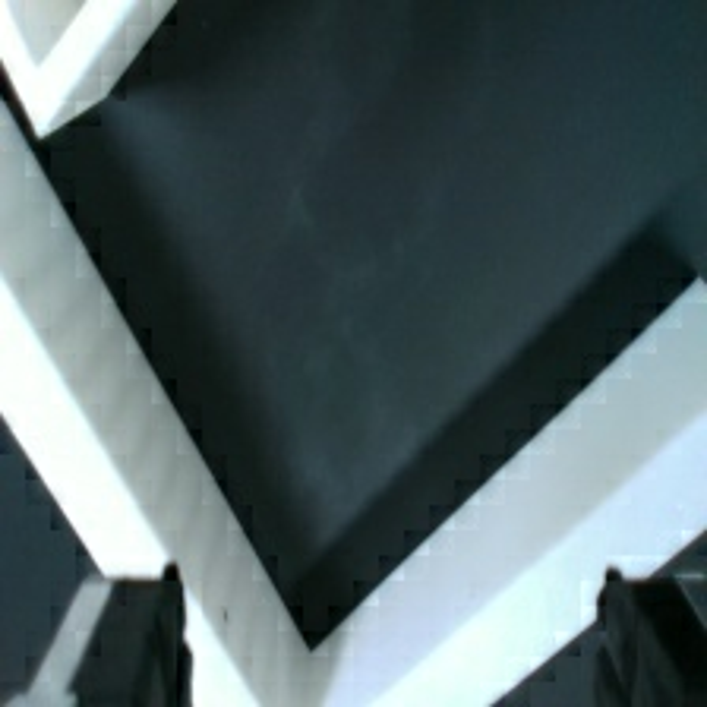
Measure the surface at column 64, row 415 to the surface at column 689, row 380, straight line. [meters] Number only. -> 0.172
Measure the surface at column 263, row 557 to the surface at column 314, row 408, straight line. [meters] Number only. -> 0.039
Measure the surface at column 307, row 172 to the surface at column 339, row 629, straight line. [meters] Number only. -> 0.096
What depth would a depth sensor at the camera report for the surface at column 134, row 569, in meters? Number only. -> 0.150
